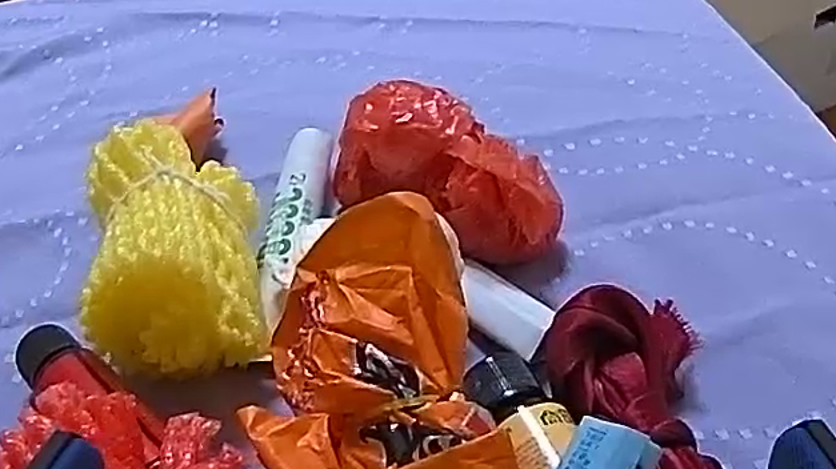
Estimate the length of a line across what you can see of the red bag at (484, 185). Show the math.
Real size ~ 7.2 cm
Endpoints: (344, 126), (562, 218)
Size in pixels = sqrt((562 - 344)**2 + (218 - 126)**2) = 237 px
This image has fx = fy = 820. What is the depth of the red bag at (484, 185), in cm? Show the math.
Distance from the camera = focal length * real size / size in pixels = 820 * 7.2 / 237 = 24.9 cm
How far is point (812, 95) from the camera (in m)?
1.42
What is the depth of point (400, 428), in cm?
16.9
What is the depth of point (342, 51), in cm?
36.4
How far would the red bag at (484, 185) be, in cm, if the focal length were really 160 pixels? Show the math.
Distance from the camera = focal length * real size / size in pixels = 160 * 7.2 / 237 = 4.9 cm
